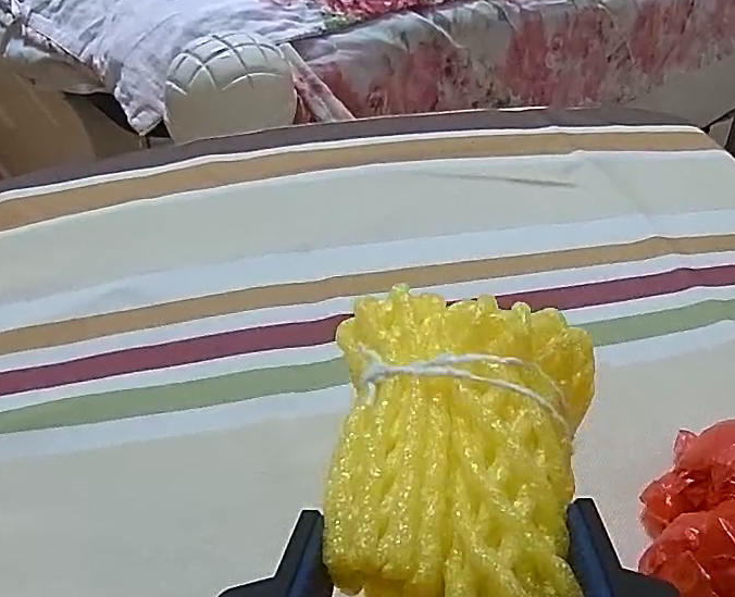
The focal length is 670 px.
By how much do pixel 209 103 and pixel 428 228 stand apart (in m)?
0.213

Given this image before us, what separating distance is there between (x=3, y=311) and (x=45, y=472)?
8.8 centimetres

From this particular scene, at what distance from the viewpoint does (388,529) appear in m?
0.101

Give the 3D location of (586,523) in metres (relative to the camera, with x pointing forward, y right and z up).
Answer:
(0.098, 0.035, -0.036)

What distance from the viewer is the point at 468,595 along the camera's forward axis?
9.3 cm

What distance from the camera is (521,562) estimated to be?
9.2 cm

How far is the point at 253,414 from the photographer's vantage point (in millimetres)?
200

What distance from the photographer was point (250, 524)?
0.562ft

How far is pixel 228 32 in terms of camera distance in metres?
0.432

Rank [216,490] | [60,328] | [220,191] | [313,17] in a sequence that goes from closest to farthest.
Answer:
[216,490], [60,328], [220,191], [313,17]

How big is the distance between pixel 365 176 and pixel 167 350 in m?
0.126

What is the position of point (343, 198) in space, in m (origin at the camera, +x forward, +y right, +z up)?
(0.287, -0.011, 0.043)

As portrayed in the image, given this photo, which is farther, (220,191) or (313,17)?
(313,17)

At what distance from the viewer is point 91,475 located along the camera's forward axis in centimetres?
18.4

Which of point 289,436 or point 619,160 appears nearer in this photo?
point 289,436

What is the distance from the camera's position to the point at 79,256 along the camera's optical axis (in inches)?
10.41

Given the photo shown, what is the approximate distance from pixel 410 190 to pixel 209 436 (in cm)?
14.6

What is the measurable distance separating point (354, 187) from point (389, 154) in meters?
0.032

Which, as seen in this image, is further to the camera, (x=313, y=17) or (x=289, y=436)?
(x=313, y=17)

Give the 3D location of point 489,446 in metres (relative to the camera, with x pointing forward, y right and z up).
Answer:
(0.106, 0.020, -0.024)

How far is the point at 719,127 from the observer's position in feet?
4.199

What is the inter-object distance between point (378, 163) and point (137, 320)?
136mm

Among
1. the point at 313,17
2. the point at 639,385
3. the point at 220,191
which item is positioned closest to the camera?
the point at 639,385
